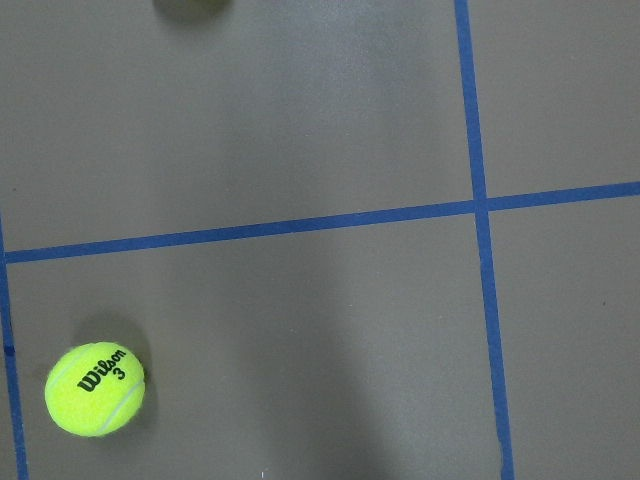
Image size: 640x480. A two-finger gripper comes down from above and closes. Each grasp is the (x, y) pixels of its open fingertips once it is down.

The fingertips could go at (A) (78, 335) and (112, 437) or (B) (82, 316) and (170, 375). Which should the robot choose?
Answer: A

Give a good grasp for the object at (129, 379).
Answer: [[71, 334], [131, 436]]

